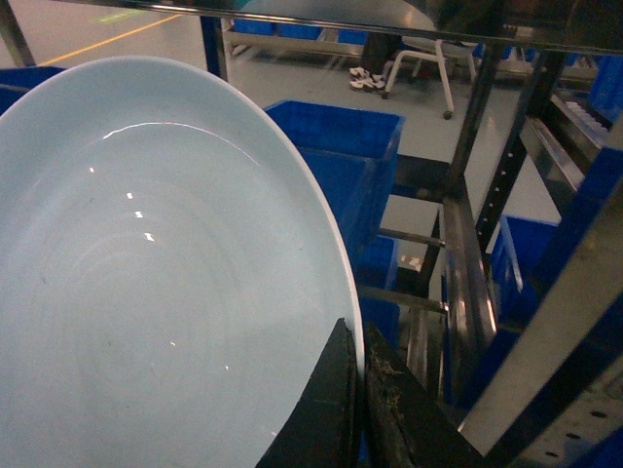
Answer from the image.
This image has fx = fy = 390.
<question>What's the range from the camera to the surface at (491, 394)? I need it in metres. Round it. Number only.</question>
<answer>0.31</answer>
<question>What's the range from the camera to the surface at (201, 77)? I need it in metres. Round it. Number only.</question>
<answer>0.11</answer>
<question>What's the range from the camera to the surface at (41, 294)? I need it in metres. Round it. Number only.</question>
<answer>0.14</answer>
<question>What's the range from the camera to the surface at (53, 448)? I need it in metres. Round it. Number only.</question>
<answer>0.13</answer>
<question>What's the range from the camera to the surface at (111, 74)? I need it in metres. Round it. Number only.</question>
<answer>0.12</answer>
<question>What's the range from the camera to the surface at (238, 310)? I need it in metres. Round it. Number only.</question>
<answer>0.12</answer>
